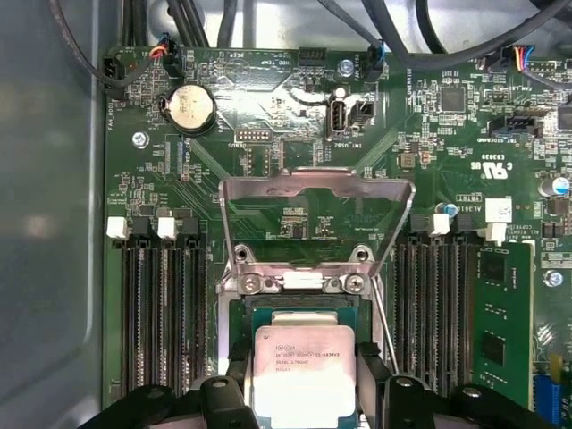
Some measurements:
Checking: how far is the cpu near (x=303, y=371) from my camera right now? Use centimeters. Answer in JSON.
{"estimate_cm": 15.0}
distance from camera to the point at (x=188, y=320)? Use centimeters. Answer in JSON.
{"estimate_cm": 16.0}
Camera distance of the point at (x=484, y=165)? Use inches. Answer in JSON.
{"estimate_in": 6.6}
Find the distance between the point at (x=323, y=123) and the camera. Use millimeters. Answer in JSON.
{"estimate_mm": 166}
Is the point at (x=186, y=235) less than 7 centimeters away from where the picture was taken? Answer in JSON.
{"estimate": false}
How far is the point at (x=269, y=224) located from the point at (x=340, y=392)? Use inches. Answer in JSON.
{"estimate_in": 3.1}
